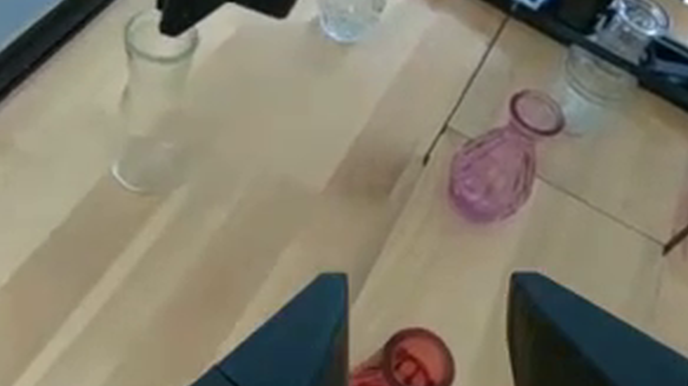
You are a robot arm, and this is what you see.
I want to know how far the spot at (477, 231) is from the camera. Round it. Roughly 0.56 meters
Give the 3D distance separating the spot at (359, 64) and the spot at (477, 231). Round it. Roughly 0.21 meters
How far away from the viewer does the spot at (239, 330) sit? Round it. Roughly 0.52 meters
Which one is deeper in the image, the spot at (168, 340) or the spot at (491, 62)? The spot at (491, 62)
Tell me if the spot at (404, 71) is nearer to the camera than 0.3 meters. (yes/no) No
